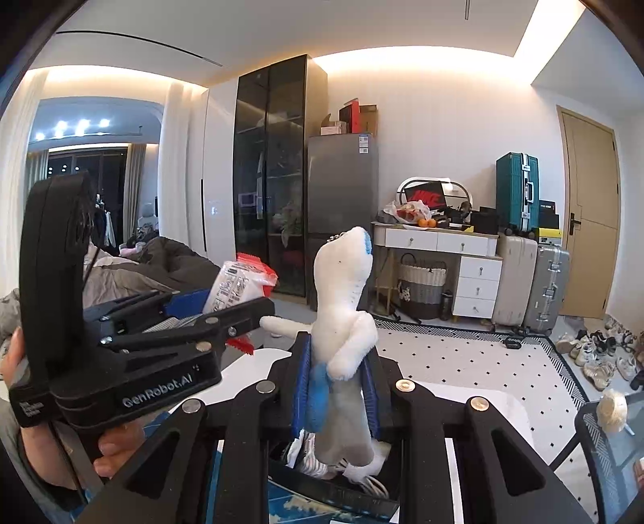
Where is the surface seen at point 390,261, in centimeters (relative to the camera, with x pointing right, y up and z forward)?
(46.2, 14.7, 202.0)

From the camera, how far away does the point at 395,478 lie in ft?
0.738

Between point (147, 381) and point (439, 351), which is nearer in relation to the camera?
point (147, 381)

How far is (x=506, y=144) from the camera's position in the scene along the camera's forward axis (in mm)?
1524

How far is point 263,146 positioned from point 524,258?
2324 mm

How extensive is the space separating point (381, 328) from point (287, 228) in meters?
1.126

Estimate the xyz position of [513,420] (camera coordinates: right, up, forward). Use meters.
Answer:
(0.292, -0.230, 0.275)

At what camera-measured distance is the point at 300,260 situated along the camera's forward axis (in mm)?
2108

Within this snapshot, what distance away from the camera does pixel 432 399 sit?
0.070 m

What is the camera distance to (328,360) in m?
0.105

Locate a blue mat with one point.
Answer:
(298, 506)

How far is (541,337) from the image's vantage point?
4.580ft

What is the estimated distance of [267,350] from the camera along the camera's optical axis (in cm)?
52.0

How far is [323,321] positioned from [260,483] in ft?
0.254

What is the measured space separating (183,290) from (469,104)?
2.488 metres

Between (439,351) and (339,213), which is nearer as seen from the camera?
(439,351)

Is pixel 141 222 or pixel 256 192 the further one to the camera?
pixel 141 222

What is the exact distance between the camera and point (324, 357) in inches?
4.20
